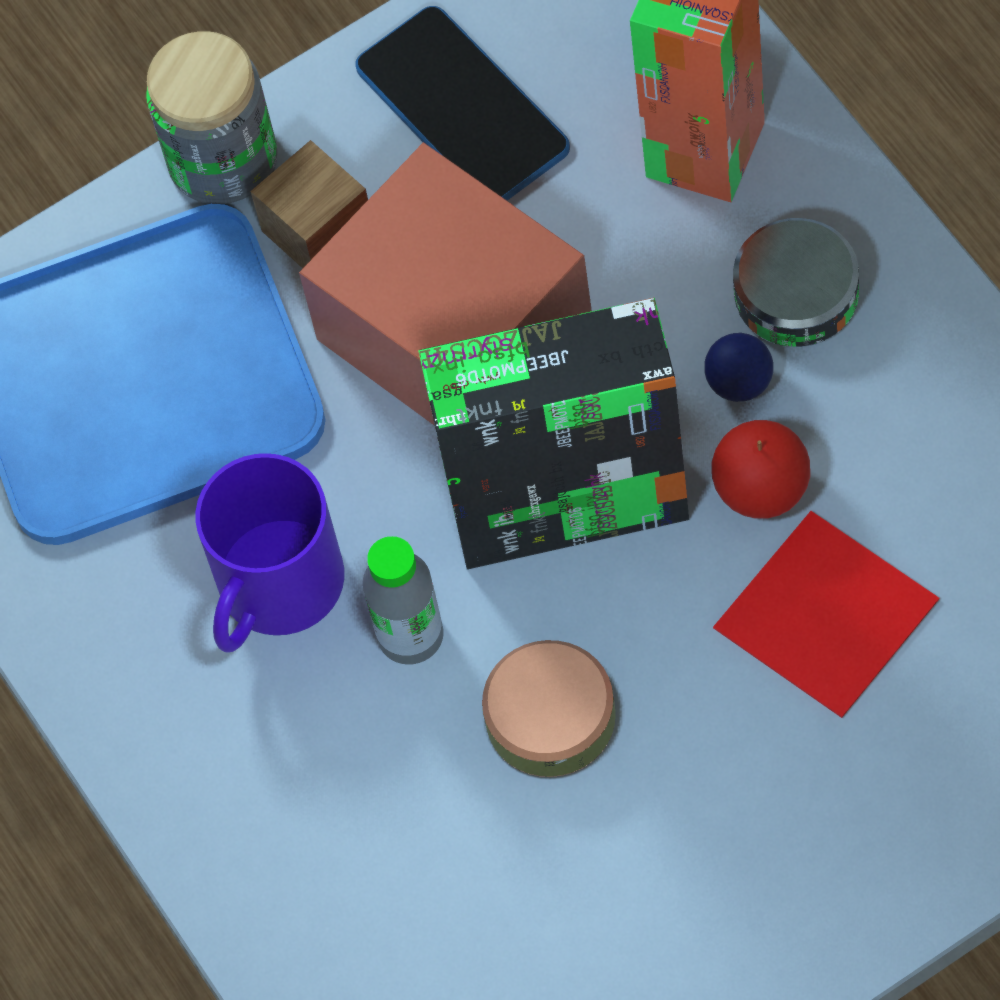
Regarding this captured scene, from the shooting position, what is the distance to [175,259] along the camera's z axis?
2856 millimetres

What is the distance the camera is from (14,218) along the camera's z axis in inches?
155.21

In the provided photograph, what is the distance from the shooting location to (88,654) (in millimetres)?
2734

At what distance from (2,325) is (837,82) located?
130.4 centimetres

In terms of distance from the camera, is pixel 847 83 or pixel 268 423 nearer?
pixel 268 423

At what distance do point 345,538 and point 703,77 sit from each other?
38.9 cm

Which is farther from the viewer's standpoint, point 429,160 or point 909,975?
point 429,160

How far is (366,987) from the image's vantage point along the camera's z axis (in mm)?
2617

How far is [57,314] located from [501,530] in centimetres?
37.3

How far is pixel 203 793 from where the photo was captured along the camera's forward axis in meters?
2.684

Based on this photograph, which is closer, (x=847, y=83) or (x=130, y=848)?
(x=130, y=848)

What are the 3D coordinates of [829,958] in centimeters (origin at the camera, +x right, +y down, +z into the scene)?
(20.8, 29.0, 260.0)

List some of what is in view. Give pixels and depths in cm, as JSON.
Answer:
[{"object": "mug", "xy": [268, 548], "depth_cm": 275.3}, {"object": "tile", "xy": [826, 613], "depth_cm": 269.9}]

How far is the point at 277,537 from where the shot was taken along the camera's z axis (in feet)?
9.040

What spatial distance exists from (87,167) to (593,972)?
155.5 cm

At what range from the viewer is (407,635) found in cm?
266.9

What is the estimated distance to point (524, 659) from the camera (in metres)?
2.668

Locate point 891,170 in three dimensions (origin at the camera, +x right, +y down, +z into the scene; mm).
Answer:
(271, -228, 2842)
